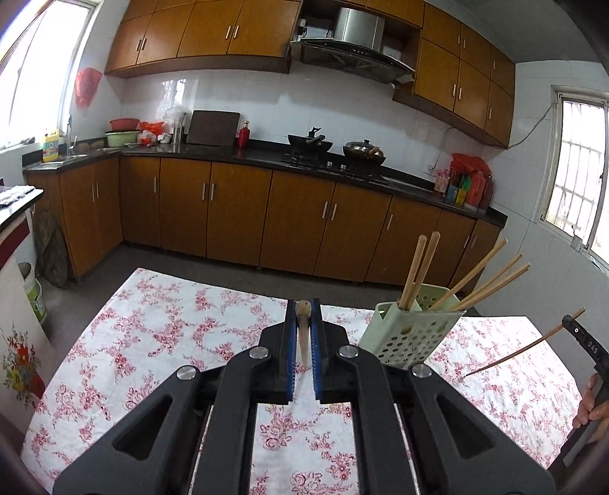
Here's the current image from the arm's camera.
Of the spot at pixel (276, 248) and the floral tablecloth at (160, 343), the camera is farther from the spot at pixel (276, 248).
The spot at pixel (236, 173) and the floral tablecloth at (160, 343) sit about 1174 millimeters from each other.
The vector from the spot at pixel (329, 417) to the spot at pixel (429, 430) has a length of 264 millimeters.
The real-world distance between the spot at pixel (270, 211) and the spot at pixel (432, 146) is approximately 1558 millimeters.
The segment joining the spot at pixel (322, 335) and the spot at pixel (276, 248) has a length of 1434 millimeters.
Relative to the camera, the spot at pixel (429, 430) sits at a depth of 42 millimeters.
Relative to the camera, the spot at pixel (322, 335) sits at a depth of 92 millimeters.
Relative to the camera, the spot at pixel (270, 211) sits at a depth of 1401 millimeters.
